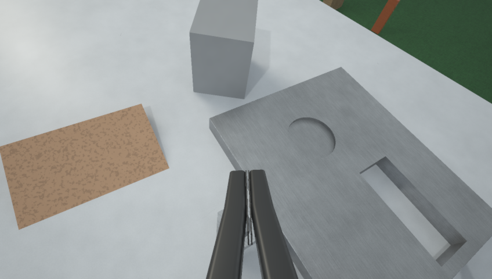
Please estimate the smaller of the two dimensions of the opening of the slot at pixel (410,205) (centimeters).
3.7
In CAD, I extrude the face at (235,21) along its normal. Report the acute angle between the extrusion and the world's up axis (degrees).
0
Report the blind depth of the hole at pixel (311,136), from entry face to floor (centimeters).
0.4
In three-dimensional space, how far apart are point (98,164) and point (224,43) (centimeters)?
15.1
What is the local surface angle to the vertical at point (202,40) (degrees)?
0
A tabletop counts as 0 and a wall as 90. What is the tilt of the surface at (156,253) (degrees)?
0
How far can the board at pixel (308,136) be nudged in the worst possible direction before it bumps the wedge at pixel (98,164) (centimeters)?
5.1
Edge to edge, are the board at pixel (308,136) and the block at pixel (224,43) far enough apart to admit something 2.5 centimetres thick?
no
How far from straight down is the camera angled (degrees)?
34
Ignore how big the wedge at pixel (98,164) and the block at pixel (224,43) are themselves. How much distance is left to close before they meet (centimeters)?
5.6
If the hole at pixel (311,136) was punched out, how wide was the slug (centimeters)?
4.8
